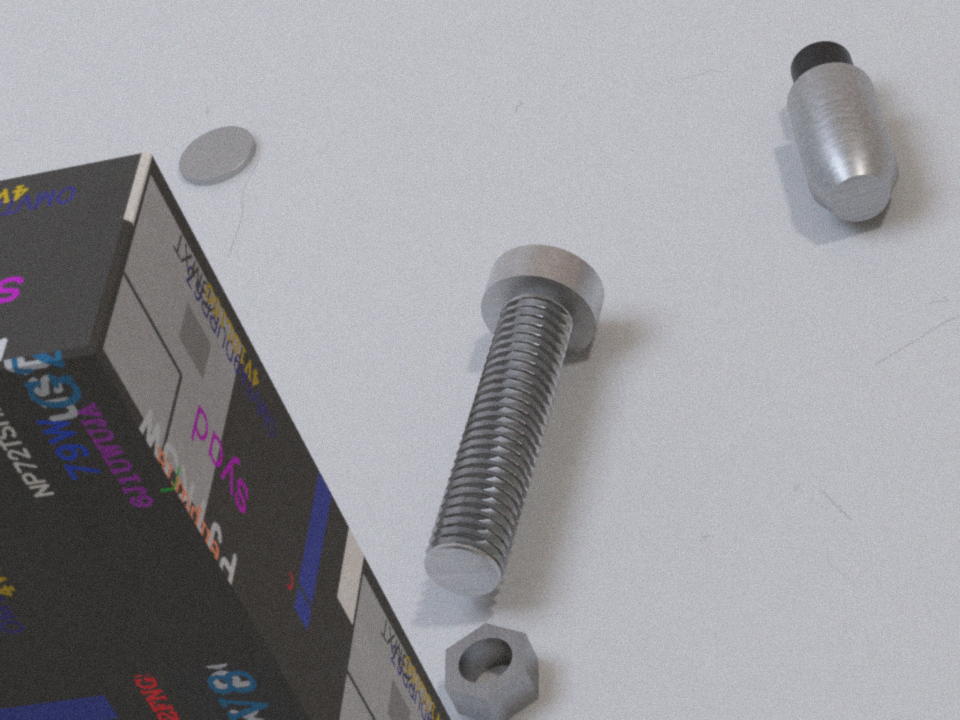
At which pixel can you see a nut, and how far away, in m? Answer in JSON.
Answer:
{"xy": [487, 656], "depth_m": 0.509}

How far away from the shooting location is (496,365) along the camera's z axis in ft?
1.78

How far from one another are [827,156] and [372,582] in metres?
0.19

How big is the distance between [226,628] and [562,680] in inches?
5.95

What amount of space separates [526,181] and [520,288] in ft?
0.21

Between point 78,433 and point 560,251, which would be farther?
point 560,251

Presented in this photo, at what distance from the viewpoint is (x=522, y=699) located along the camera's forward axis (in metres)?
0.50

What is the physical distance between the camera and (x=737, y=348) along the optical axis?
0.55 metres

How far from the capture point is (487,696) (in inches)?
19.48

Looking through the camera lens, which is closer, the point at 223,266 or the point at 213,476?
the point at 213,476

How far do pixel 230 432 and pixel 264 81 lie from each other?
0.32 m

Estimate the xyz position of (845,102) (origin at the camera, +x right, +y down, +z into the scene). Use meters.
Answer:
(0.078, -0.055, 0.566)

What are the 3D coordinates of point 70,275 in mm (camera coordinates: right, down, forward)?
(-52, -11, 338)

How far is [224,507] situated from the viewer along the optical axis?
358 mm

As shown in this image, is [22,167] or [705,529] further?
[22,167]

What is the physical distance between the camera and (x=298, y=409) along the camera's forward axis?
1.908ft

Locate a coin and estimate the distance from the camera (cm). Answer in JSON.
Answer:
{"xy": [217, 155], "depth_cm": 65.4}

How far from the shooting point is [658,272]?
1.889ft

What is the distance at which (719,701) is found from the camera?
48.8cm
